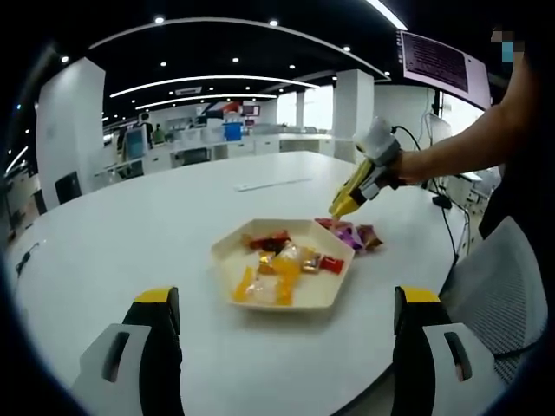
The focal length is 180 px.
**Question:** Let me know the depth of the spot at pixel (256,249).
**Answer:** 0.31 m.

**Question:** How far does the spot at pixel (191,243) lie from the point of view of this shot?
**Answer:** 0.33 m.

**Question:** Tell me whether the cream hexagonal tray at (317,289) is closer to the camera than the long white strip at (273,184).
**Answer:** Yes.

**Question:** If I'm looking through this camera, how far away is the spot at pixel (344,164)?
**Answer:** 1.01 m.

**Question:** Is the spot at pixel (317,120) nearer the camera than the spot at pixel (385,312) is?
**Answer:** No.

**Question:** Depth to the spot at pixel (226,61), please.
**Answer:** 3.43 m.

